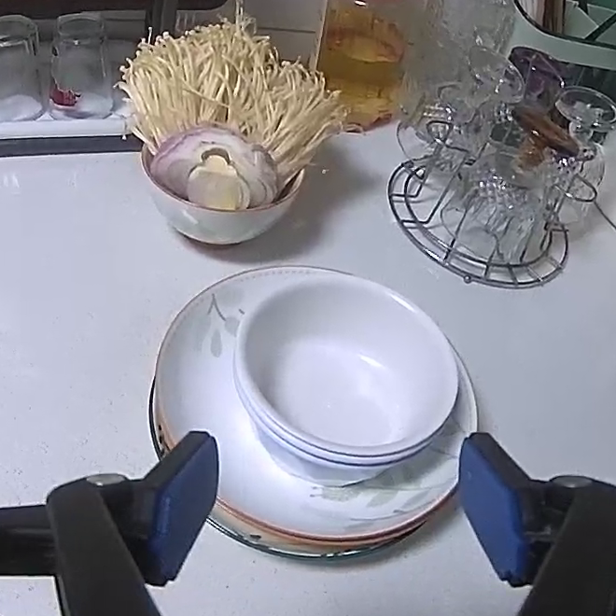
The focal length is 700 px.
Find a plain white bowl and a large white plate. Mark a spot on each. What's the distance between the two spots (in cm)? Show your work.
Plain white bowl: pixel (339, 362), depth ≈ 45.8 cm
Large white plate: pixel (193, 367), depth ≈ 41.6 cm
Gap across the image ≈ 8.8 cm
Depth gap = 45.8 - 41.6 = 4.2 cm
Distance = sqrt(gap across the image^2 + depth gap^2) = sqrt(8.8^2 + 4.2^2) = 9.8 cm
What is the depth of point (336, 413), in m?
0.433
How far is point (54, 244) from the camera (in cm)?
48.7
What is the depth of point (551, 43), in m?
0.621
